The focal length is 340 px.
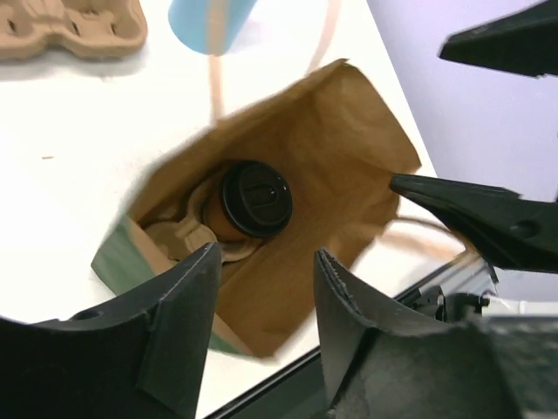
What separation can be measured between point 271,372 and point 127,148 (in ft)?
1.14

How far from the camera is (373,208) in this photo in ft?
0.92

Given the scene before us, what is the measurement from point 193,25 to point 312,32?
280 mm

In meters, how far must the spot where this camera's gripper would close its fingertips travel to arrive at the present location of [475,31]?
0.17

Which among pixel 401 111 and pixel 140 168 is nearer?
pixel 140 168

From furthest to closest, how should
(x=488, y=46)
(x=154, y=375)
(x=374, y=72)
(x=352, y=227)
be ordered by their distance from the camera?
(x=374, y=72) > (x=352, y=227) > (x=488, y=46) > (x=154, y=375)

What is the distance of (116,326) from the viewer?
0.06m

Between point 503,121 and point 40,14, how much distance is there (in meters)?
0.77

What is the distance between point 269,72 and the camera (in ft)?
1.91

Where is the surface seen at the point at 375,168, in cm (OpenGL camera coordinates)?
(8.8, 4.1, -30.6)

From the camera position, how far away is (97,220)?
394 millimetres

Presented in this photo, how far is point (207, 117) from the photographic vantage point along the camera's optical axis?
1.640ft

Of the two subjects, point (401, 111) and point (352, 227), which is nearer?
point (352, 227)

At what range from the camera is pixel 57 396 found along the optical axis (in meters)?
0.05

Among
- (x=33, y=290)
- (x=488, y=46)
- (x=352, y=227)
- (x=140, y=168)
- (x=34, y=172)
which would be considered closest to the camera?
(x=488, y=46)

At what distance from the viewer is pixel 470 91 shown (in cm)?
71.2

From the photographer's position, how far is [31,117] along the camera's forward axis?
0.38m

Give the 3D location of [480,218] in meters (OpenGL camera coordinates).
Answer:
(0.096, -0.002, -0.159)

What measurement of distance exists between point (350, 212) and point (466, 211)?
140 millimetres

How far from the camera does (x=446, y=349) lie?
3.8cm

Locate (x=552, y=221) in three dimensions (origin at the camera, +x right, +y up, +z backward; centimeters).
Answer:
(11.1, -0.3, -13.7)

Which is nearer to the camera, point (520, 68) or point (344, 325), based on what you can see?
point (344, 325)

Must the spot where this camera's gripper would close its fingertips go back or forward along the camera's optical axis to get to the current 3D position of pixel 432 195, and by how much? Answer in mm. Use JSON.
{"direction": "forward", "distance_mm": 28}

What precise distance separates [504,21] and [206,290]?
0.662ft

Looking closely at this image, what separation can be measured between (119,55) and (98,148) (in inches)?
4.61

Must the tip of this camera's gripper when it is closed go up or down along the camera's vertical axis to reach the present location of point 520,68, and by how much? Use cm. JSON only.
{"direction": "up", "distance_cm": 10.0}

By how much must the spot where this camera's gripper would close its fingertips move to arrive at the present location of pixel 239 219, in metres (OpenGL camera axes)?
(-0.034, 0.011, -0.202)
